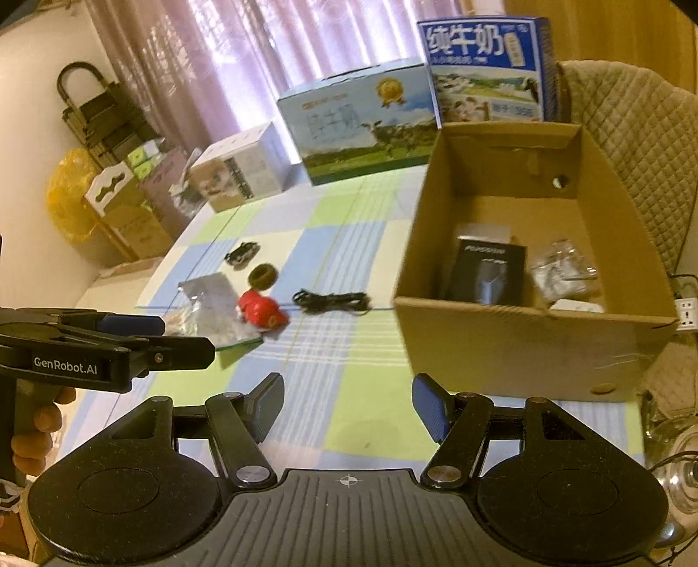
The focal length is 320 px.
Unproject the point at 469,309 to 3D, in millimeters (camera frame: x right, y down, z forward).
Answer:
(76, 5, 197)

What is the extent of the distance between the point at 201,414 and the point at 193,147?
1.992 m

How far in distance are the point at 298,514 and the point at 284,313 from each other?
1.296 ft

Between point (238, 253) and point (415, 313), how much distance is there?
398 mm

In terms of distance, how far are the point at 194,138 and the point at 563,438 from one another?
6.654 ft

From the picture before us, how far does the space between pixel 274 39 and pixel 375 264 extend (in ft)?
4.455

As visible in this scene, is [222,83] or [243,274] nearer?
[243,274]

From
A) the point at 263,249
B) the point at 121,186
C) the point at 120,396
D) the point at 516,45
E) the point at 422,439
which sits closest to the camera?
the point at 422,439

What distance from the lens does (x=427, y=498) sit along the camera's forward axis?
0.051 metres

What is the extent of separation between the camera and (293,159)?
2.538ft

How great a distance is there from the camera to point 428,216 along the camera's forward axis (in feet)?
1.037

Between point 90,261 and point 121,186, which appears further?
point 90,261

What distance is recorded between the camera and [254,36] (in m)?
1.080

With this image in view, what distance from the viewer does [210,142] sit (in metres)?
1.577

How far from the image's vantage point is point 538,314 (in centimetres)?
17.8

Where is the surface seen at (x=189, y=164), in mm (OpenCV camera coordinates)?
(-662, -575, 1159)

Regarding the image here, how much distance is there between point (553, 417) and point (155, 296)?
2.185ft

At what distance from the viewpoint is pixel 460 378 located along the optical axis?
0.269 m

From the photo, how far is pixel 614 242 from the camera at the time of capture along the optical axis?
0.262 meters

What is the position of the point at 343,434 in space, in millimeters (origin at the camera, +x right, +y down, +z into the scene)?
(-4, 127, 298)

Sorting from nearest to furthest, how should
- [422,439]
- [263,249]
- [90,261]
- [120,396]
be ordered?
[422,439] < [120,396] < [263,249] < [90,261]

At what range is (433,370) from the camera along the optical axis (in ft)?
0.897

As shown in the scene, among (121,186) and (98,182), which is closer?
(98,182)
